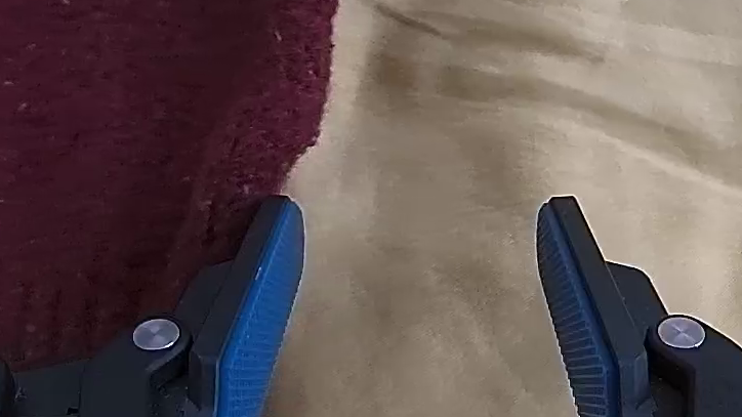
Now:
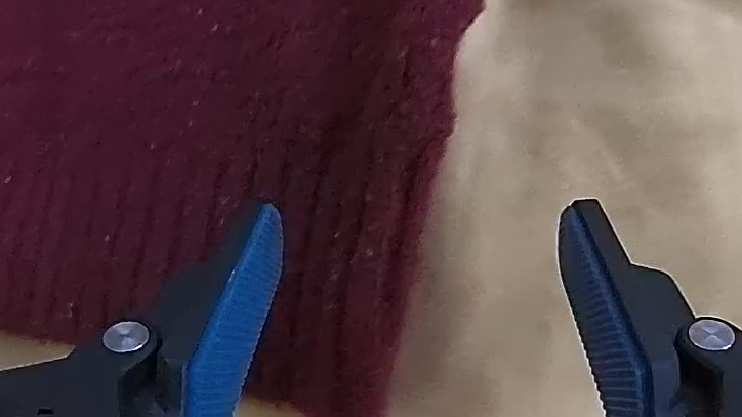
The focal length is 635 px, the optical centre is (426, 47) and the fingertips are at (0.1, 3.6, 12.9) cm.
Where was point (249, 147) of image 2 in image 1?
[48, 266]
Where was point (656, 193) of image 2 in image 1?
[527, 372]
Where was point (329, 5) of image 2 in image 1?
[143, 99]
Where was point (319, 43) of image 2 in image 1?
[129, 149]
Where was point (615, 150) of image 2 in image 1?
[480, 315]
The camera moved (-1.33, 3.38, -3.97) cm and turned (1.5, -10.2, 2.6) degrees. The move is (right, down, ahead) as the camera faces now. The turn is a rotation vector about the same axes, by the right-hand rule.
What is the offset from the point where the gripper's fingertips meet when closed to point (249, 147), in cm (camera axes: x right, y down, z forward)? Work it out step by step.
Match in image 1: (48, 266)
Lens distortion: too large to triangulate
Estimated depth ≈ 18.7 cm
Right of the camera ≈ -5.4 cm
Down from the camera ≈ 3.0 cm
Offset = (right, down, depth) − fingertips = (-5.4, 3.0, 18.7) − (0.1, 3.6, 12.9) = (-5.5, -0.6, 5.8) cm
Between the fingers? no
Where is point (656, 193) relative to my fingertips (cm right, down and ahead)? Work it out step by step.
Match in image 1: (527, 372)
Lens distortion: too large to triangulate
Estimated depth ≈ 15.6 cm
Right of the camera ≈ 6.0 cm
Down from the camera ≈ 3.8 cm
Offset = (right, down, depth) − fingertips = (6.0, 3.8, 15.6) − (0.1, 3.6, 12.9) = (5.9, 0.2, 2.7) cm
Between the fingers? no
